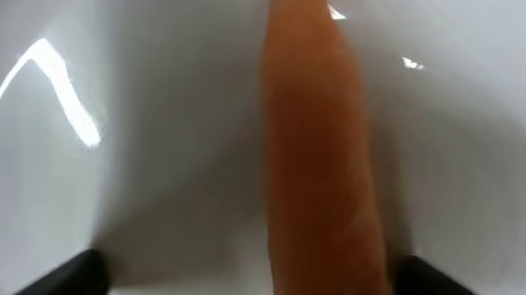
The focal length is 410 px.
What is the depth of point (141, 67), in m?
0.08
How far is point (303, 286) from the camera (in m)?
0.08
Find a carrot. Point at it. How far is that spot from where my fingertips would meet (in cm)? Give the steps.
Where the fingertips would meet: pixel (248, 272), depth ≈ 9.5 cm
Carrot: pixel (324, 231), depth ≈ 7.6 cm
Forward = object depth - fingertip depth = 7.6 - 9.5 = -1.9 cm
Right of the fingertips ≈ 1.4 cm
Down from the fingertips ≈ -1.4 cm
Total distance = √(forward² + right² + down²) = √((-1.9)² + 1.4² + (-1.4)²) = 2.7 cm
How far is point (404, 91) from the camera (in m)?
0.08
